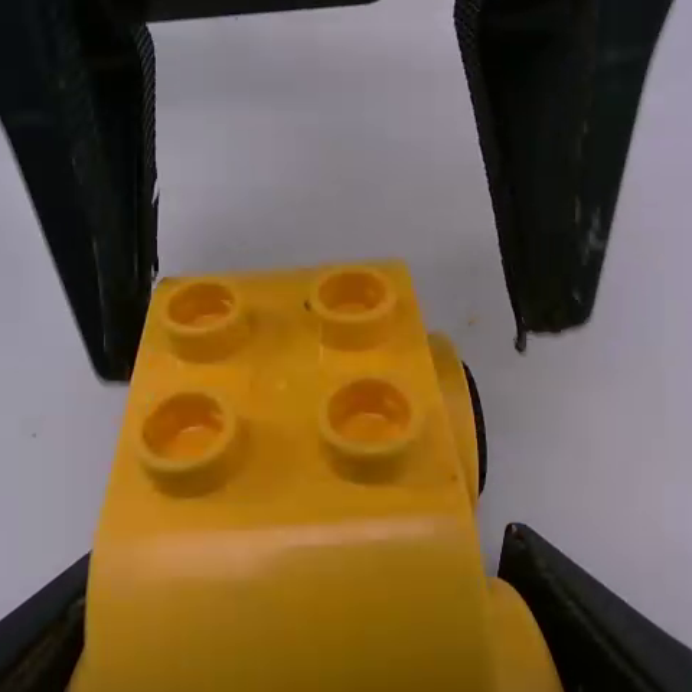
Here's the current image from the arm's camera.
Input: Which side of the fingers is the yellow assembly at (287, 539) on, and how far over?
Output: left 0.004 metres
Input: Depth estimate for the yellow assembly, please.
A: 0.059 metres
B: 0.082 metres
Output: A
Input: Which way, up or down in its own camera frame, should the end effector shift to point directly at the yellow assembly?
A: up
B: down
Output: A
